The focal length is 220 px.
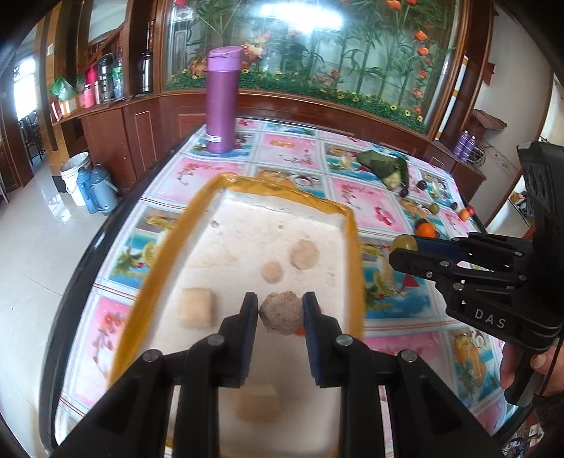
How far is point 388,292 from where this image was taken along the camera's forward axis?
24.4 centimetres

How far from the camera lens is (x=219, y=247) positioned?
0.247m

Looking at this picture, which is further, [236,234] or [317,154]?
[317,154]

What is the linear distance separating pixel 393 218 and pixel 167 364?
384mm

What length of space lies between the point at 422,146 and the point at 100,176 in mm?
2178

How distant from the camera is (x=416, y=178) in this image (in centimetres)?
47.8

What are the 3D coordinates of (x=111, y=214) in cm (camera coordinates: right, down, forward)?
(-25.9, -4.4, 26.1)

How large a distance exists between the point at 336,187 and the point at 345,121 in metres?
0.992

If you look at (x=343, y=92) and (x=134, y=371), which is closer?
(x=134, y=371)

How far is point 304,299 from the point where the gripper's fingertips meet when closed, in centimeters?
2.1

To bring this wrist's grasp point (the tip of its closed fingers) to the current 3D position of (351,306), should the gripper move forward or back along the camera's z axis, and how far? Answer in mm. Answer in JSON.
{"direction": "forward", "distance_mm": 73}

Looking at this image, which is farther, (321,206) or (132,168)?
(132,168)

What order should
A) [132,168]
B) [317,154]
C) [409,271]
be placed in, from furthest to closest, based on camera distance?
[132,168] > [317,154] > [409,271]

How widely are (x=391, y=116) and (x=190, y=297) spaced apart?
1.477 meters

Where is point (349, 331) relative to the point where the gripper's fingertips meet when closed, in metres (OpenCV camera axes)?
(0.068, 0.051, 0.057)

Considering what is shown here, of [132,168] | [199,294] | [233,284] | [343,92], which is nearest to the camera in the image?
[199,294]

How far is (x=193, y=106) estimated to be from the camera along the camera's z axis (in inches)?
40.37

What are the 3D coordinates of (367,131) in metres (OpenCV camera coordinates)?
(0.550, -0.688, 1.133)

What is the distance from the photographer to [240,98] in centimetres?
101.0

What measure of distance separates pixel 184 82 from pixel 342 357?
4.780 ft

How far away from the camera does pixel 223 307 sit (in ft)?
0.663

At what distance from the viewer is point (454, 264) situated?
11.0 cm

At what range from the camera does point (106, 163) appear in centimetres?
109.9

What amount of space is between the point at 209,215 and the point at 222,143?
8.24 inches

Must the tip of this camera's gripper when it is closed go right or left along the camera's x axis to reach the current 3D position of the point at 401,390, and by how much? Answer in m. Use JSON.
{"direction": "right", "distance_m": 0.040}

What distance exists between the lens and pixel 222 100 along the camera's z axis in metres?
0.327

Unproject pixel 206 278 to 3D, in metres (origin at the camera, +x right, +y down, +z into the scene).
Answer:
(-0.077, 0.038, 0.219)
